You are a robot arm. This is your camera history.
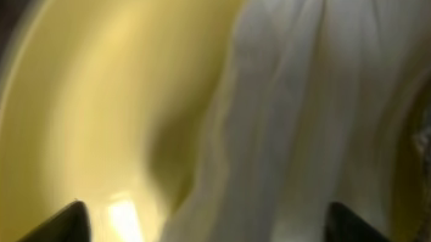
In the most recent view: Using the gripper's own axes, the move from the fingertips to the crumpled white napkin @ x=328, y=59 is 3.0 cm right, 4.0 cm up and 1.7 cm forward.
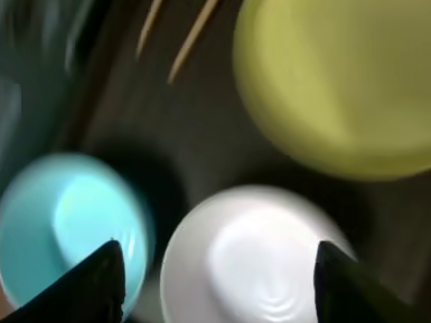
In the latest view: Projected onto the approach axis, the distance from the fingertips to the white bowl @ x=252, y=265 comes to 13.3 cm.
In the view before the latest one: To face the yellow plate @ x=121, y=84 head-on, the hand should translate 2.5 cm left and 2.2 cm up.
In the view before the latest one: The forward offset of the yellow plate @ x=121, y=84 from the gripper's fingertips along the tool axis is 4.1 cm.
